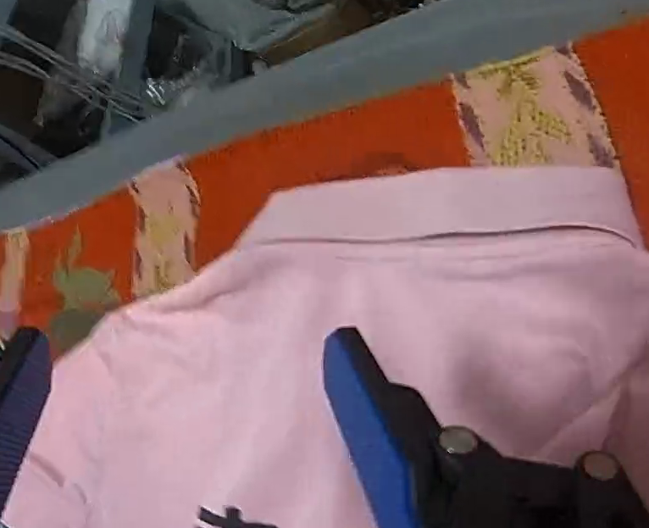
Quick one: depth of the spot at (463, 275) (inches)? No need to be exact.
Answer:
Around 8 inches
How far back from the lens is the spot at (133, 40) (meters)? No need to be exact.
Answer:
Around 0.91 meters
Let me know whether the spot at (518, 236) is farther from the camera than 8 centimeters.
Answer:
Yes
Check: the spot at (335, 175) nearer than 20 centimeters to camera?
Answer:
No
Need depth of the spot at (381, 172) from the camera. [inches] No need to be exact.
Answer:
Around 10 inches
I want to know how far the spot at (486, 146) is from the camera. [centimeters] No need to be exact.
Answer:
Around 22 centimeters
